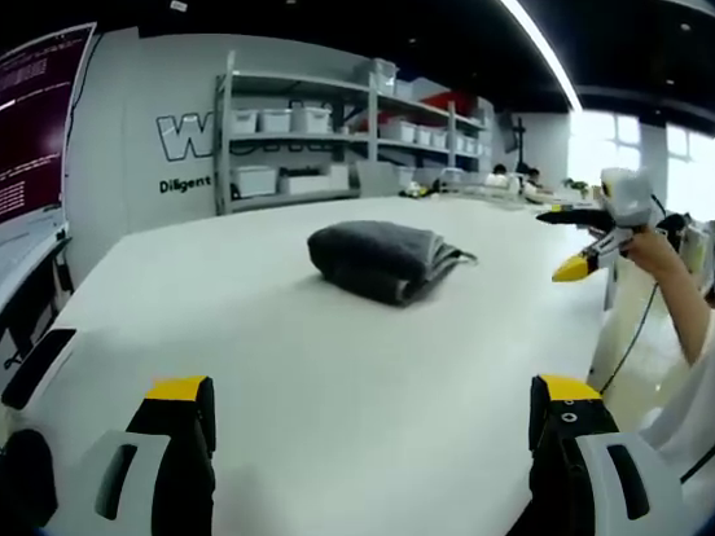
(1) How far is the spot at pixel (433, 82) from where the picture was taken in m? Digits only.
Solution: 3.908
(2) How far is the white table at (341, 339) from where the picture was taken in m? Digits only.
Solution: 0.245
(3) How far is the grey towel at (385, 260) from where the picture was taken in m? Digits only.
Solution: 0.315
